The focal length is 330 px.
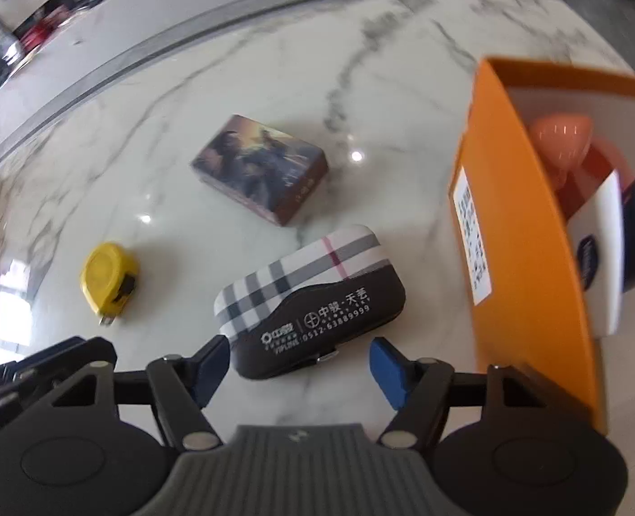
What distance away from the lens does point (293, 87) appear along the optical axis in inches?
10.91

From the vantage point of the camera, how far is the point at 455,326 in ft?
0.600

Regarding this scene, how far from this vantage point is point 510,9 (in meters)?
0.284

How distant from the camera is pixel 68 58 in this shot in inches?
43.71

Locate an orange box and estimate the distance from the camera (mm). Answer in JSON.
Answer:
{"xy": [527, 248], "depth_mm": 100}

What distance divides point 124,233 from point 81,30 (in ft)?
5.207

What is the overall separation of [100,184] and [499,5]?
513 millimetres

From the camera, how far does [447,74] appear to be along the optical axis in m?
0.254

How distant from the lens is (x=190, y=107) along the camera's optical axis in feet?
0.976

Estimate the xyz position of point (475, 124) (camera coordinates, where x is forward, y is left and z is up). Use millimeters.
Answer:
(131, -71, 59)

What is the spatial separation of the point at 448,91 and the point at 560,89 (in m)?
0.152

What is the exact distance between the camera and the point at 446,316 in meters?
0.186

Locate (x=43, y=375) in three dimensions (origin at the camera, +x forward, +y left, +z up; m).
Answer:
(0.087, 0.100, -0.043)

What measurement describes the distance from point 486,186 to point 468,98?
156 mm

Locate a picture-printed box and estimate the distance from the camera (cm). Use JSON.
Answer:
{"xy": [262, 167], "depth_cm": 21.8}

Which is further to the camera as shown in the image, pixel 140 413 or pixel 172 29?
pixel 172 29

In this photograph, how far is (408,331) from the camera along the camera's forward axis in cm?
18.8

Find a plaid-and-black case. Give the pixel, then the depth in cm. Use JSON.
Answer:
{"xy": [311, 297], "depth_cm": 18.3}

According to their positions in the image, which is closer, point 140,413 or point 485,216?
point 485,216

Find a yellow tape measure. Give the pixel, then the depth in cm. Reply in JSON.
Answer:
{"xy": [108, 283], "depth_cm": 21.5}

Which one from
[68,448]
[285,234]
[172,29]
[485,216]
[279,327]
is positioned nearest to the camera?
[68,448]
